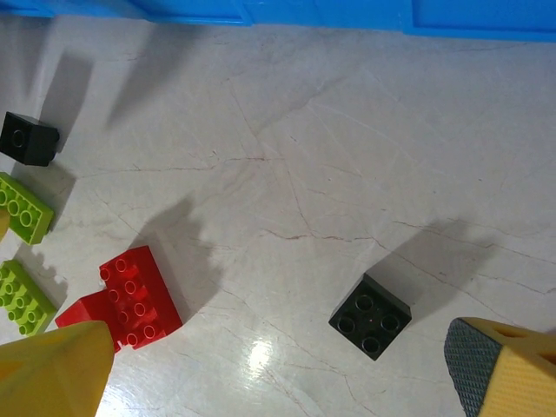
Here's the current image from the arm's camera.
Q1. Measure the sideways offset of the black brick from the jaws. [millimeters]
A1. right by 50

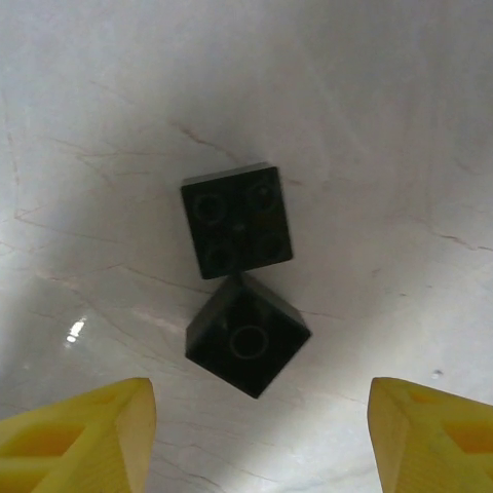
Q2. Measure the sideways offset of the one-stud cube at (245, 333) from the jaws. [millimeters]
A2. left by 5

